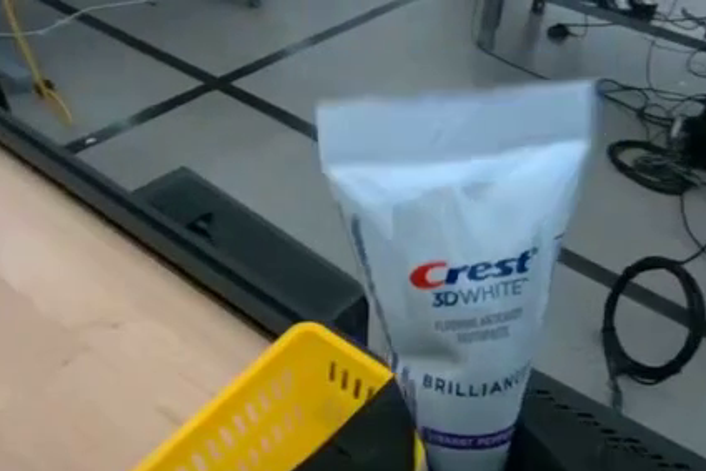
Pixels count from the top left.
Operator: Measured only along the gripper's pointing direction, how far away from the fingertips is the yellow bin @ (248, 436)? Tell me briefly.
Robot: Roughly 9cm.
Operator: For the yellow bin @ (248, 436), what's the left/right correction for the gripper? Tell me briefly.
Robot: Looks like 7cm to the left.
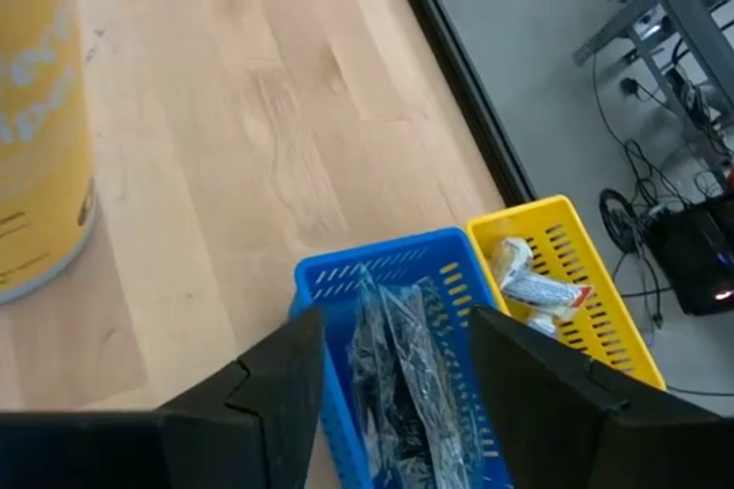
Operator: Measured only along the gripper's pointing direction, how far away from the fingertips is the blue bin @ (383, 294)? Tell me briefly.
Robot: Roughly 10cm.
